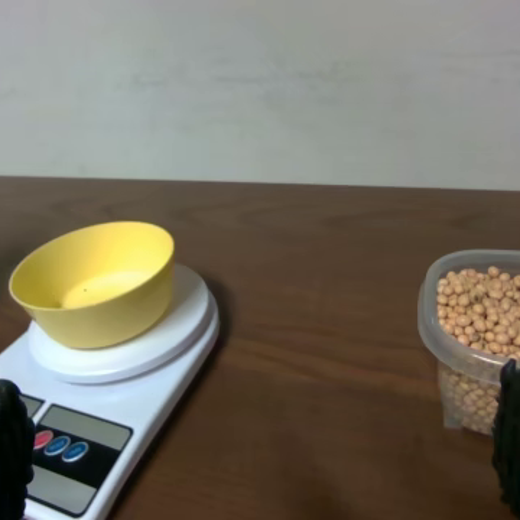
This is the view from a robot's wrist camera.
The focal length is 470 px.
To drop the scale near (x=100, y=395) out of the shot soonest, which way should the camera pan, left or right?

right

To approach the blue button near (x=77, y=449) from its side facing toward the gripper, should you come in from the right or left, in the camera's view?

right

